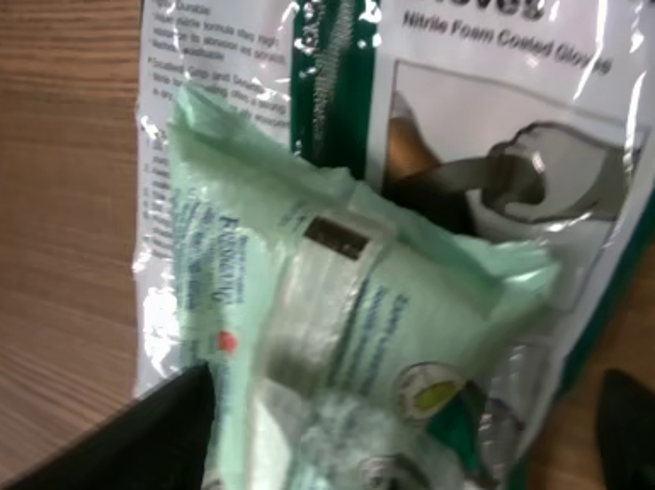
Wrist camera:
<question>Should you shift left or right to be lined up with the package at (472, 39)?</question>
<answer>right</answer>
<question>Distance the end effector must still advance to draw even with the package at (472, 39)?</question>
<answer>3.5 cm</answer>
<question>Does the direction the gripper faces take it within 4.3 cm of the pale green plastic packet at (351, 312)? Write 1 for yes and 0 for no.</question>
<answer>1</answer>
